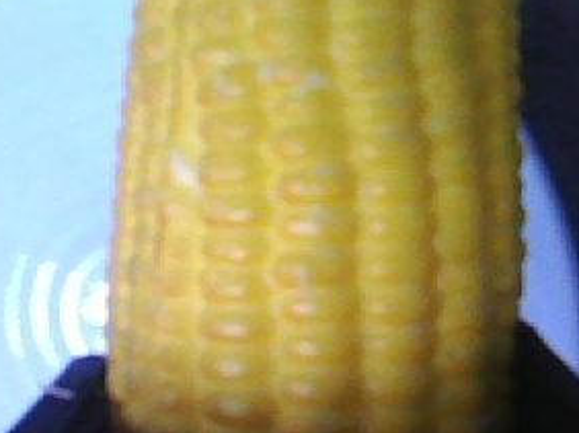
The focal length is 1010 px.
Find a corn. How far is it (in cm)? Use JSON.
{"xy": [315, 245], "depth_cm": 9.4}
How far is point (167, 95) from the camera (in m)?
0.102
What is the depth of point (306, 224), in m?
0.095
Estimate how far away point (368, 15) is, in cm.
9.7
